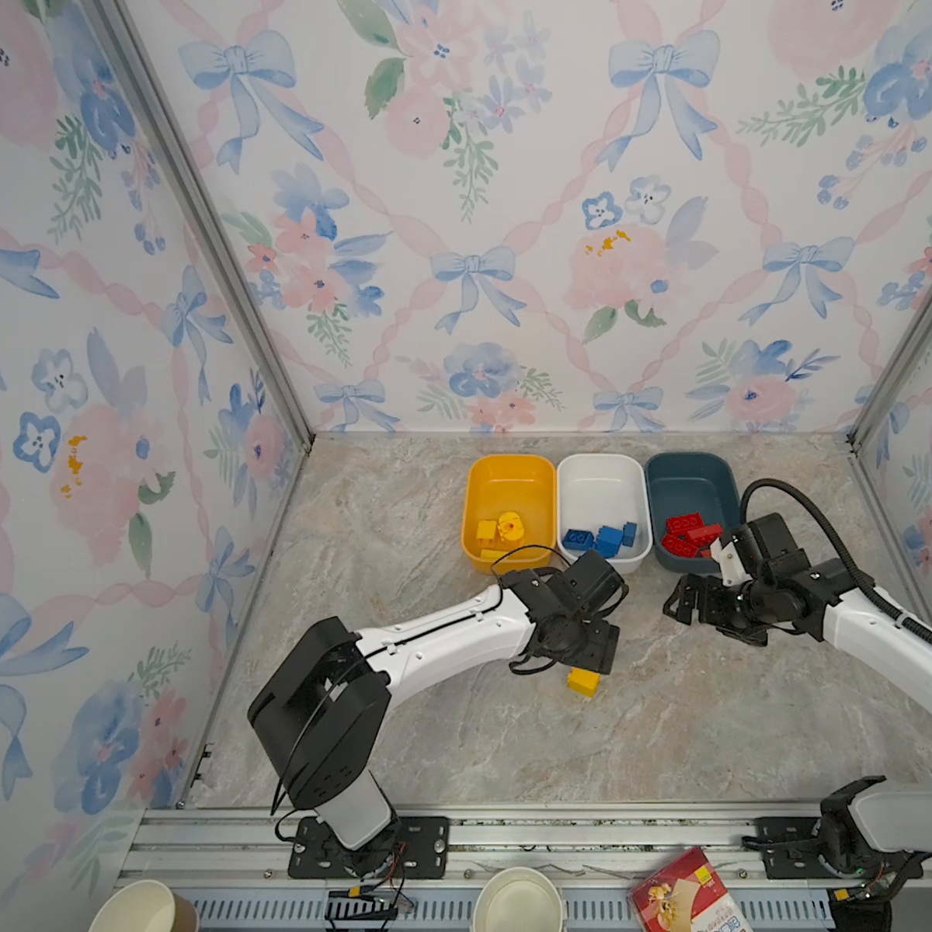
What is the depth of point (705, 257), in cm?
96.7
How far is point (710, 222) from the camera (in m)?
0.923
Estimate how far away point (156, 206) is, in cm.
80.6
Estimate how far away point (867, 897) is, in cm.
73.1
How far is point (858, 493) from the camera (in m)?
1.151
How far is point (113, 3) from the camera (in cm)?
68.6
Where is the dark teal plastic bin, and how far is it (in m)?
(703, 485), 1.134 m
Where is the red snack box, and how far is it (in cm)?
(687, 892), 69.5 cm
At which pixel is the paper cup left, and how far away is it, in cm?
(140, 902), 64.7 cm
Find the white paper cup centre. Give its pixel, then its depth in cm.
(525, 898), 72.7 cm
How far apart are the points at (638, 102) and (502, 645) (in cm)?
74.7
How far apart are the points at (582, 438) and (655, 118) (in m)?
0.591
